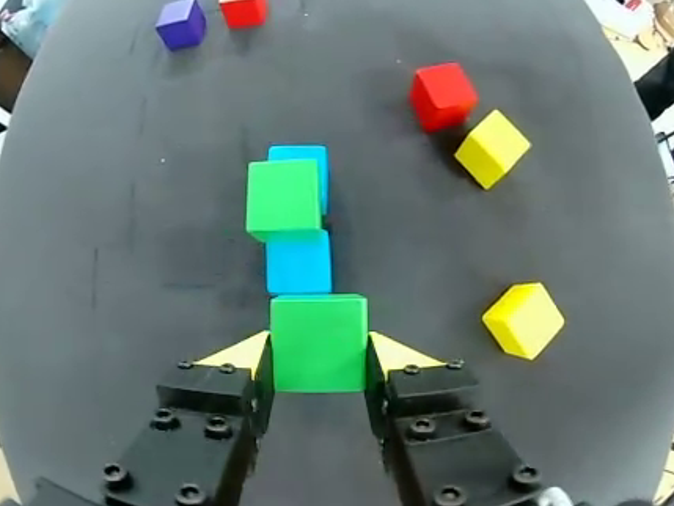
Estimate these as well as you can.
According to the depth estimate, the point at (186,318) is 18.4 cm from the camera.
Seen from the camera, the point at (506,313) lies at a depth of 15.9 cm.
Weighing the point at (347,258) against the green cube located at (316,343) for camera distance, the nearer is the green cube located at (316,343).
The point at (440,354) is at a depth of 18.0 cm.
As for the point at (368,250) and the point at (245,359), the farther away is the point at (368,250).
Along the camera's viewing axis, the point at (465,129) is 20.0 cm out.
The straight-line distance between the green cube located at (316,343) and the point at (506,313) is 11.3 cm.
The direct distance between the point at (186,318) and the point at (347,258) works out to 10.4 cm.
